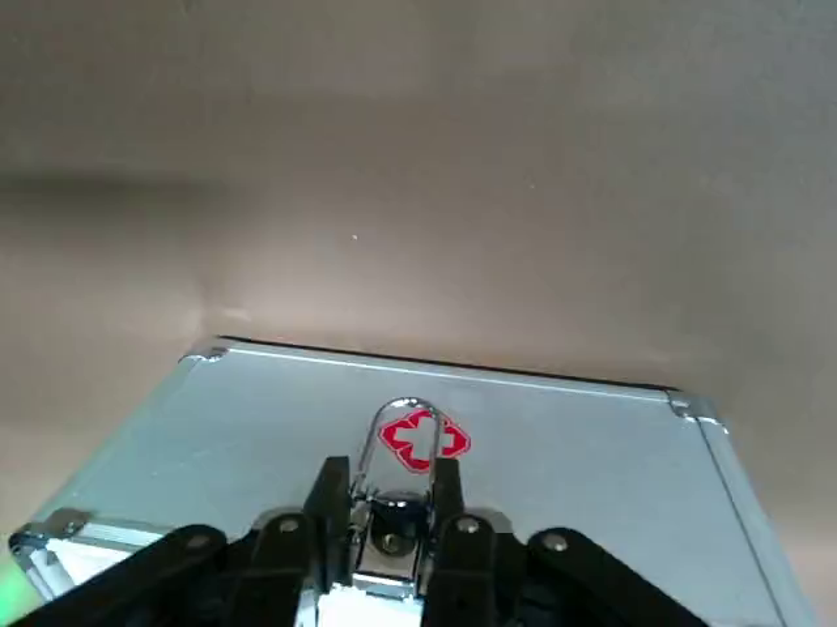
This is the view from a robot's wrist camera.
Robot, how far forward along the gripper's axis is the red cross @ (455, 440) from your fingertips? Roughly 39 mm ahead of the tips.
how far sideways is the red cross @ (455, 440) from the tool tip Should be 21 mm right.
